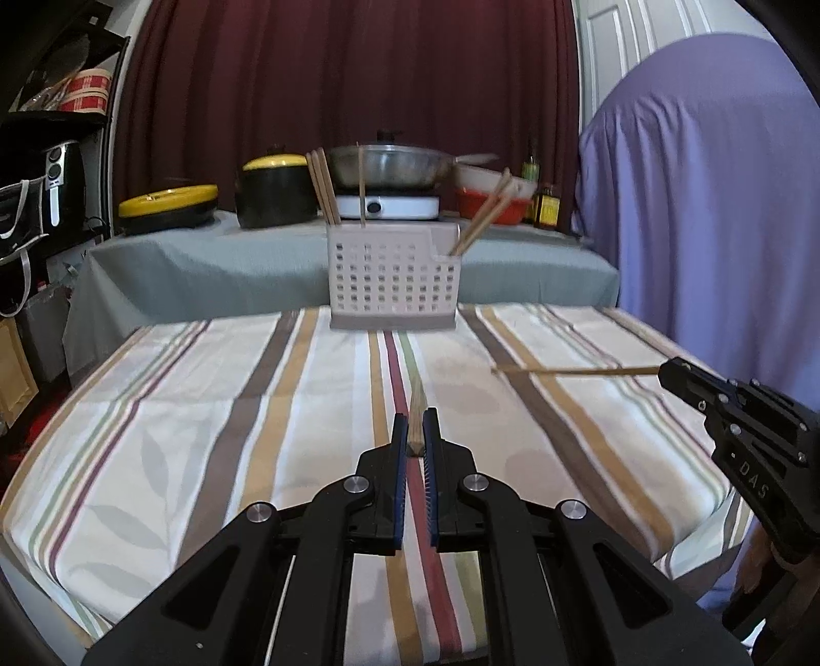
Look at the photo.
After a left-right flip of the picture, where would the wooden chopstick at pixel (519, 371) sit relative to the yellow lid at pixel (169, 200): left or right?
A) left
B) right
A
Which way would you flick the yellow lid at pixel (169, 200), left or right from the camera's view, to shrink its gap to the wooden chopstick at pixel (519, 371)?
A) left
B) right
B
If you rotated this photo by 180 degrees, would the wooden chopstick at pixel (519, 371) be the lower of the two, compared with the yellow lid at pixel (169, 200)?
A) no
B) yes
A
